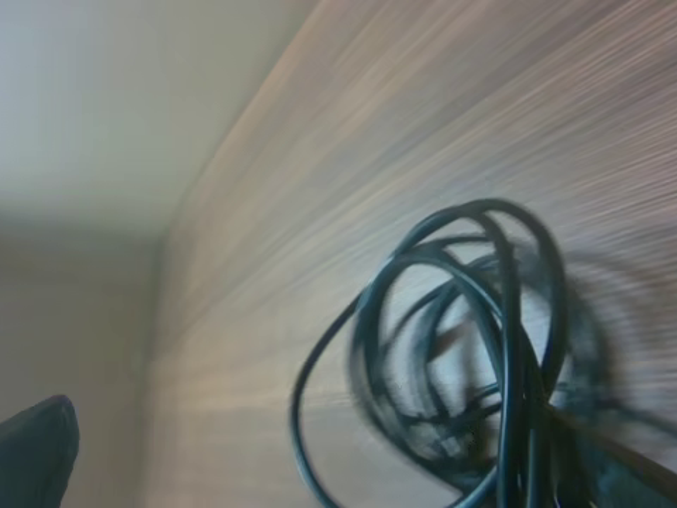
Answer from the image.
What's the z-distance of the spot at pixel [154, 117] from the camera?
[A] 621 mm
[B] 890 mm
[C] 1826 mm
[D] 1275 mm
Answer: [A]
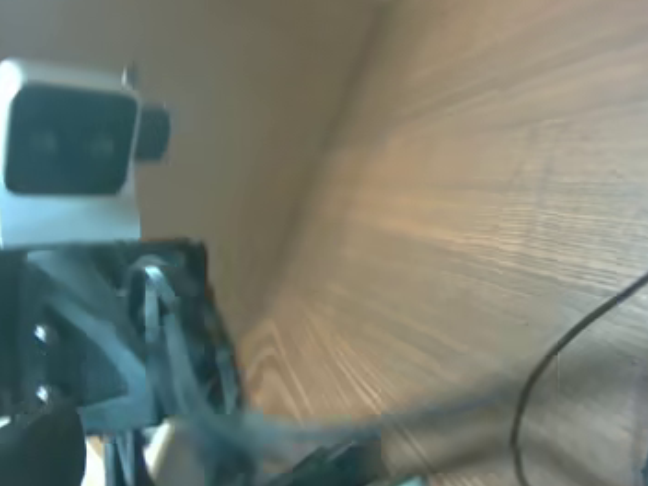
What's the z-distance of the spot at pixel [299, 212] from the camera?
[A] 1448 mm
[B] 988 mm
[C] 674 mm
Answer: [B]
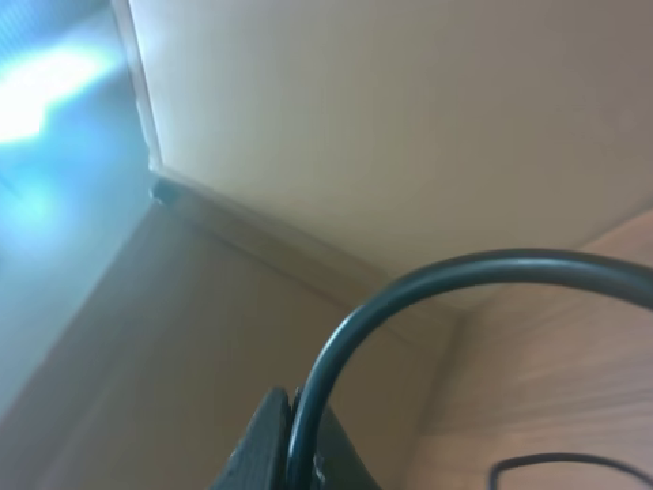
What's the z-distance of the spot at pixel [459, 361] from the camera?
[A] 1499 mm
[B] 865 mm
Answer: [B]
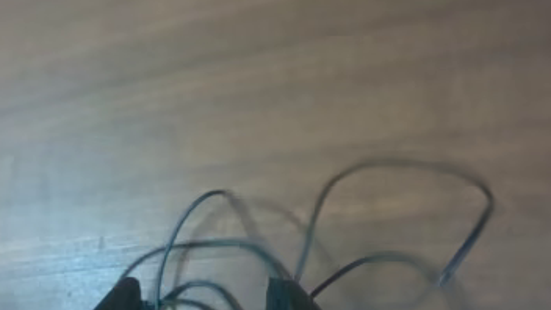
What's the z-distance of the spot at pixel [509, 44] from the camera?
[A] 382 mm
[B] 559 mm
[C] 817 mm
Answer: [A]
